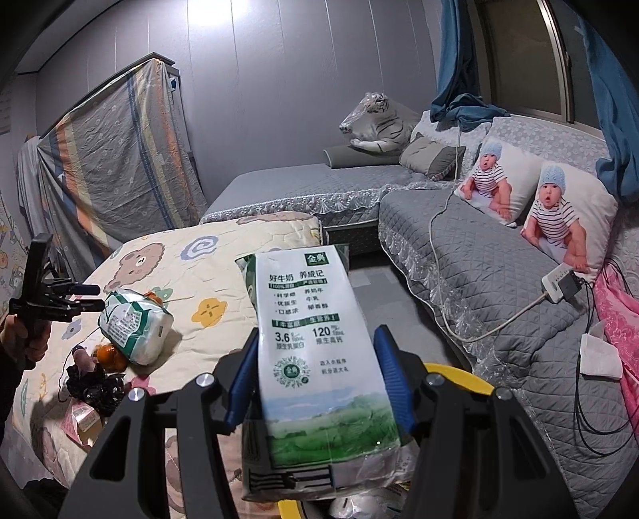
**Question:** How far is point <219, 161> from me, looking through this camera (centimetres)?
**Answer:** I'd estimate 182.7 cm.

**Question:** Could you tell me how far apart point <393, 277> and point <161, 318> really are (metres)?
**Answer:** Just about 1.164 m.

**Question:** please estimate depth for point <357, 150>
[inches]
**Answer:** Looks like 67.9 in.

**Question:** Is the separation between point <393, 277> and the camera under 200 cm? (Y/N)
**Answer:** Y.

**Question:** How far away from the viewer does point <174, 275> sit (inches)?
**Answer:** Close to 18.4 in.

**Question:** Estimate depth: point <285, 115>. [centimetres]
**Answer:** Roughly 170.8 cm from the viewpoint.

